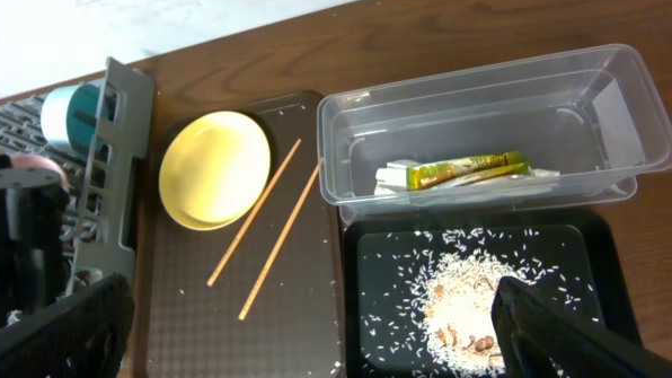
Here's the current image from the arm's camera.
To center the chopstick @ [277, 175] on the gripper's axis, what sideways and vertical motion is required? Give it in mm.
46 mm left, 151 mm down
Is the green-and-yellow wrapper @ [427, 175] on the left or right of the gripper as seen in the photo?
right
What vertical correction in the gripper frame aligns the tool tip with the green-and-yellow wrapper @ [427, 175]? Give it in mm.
109 mm down
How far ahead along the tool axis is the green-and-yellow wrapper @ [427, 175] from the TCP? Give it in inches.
12.5 in
